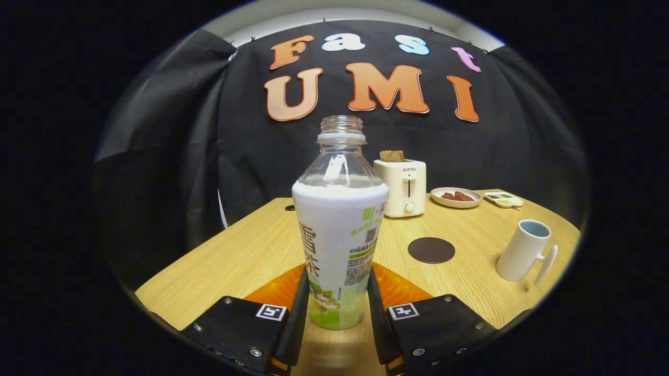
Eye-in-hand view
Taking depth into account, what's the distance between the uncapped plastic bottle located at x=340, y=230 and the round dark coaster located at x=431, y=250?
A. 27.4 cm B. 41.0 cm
A
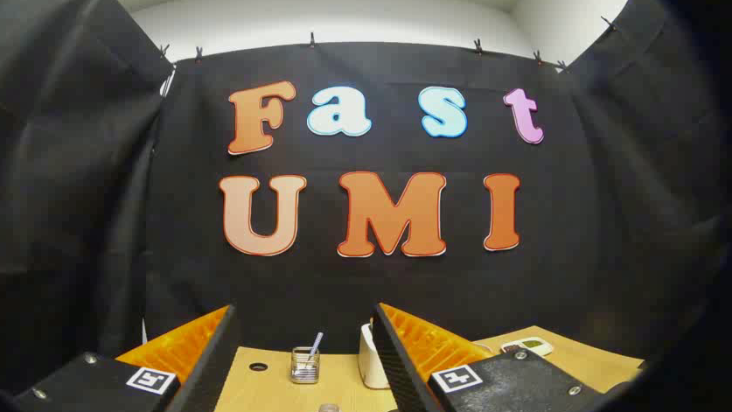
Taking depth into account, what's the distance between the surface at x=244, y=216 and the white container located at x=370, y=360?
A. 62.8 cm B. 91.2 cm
A
